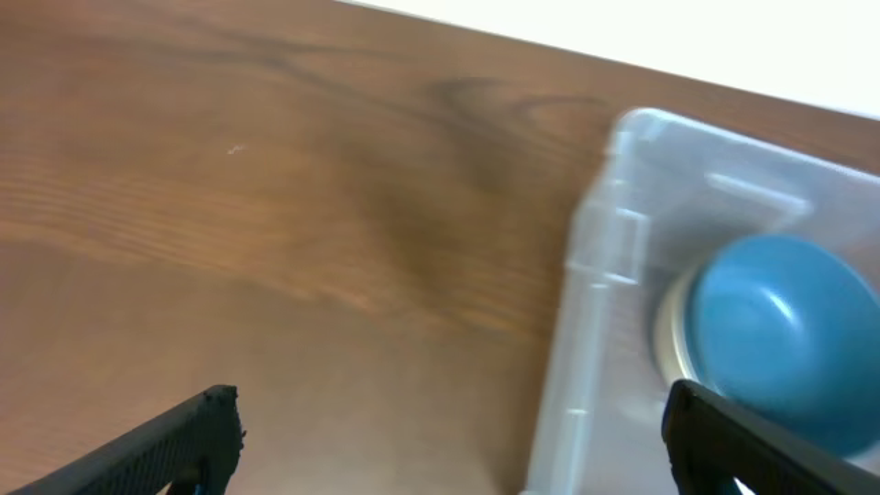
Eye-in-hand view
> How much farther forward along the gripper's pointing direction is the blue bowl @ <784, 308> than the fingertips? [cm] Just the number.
25.8
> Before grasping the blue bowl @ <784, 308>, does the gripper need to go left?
No
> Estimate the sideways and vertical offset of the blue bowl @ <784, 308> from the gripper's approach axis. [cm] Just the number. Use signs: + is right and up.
[30.3, -14.8]
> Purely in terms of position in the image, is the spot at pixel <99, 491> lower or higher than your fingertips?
Lower
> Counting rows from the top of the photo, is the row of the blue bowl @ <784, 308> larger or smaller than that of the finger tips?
Smaller
